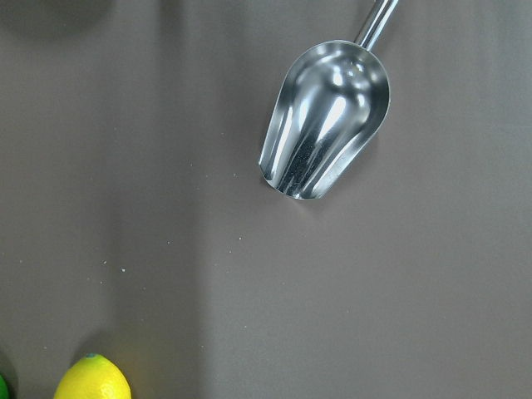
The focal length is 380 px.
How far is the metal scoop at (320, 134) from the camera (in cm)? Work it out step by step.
Real span ≈ 16.3 cm
Endpoints: (297, 197), (360, 31)
Span in pixels = sqrt((360 - 297)^2 + (197 - 31)^2) = 178 px
Depth = focal length * real span / span in pixels = 380 * 16.3 / 178 = 34.8 cm
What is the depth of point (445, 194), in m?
0.389
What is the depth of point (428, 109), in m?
0.389
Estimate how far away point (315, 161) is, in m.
0.364
